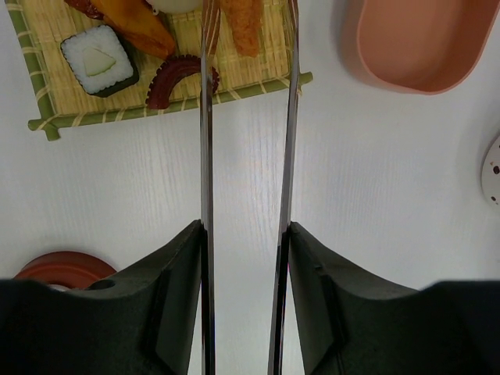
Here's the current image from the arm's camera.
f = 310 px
Reading the photo right to left like a line of Arabic text, do you come to the sushi roll before or after the photo's centre?
after

Does the sushi roll lie within pixel columns 0 to width / 2?
yes

